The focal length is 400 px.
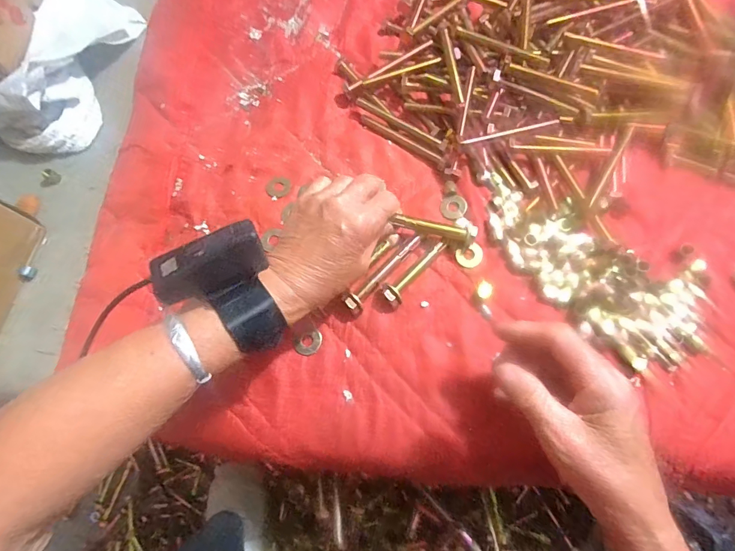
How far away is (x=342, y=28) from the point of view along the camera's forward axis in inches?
17.99

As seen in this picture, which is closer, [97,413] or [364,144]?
[97,413]

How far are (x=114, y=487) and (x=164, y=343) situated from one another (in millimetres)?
645

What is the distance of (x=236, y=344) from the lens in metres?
0.268

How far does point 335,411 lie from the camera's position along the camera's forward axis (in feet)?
1.075

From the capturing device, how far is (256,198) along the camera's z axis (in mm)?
391

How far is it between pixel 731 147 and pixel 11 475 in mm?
595

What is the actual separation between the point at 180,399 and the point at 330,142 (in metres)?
0.276

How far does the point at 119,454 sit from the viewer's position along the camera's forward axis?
0.237 meters

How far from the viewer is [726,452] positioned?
0.293 metres

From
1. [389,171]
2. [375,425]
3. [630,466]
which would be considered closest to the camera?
[630,466]

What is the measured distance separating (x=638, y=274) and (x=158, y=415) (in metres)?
0.379

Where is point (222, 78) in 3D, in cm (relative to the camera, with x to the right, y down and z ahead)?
(-16.0, -21.8, 44.3)

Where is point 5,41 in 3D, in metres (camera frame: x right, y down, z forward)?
(-0.371, -0.240, 0.418)

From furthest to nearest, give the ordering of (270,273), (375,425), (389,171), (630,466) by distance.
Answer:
(389,171)
(375,425)
(270,273)
(630,466)

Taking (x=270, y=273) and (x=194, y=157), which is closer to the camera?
(x=270, y=273)

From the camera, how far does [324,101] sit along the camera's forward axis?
0.423m

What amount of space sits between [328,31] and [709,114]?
0.405m

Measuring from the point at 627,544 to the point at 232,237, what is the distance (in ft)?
0.940

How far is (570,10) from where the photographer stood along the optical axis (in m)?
0.423

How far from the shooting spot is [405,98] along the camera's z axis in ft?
1.345

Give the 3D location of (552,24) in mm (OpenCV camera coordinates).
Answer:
(198, -269, 420)

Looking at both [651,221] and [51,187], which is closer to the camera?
[651,221]
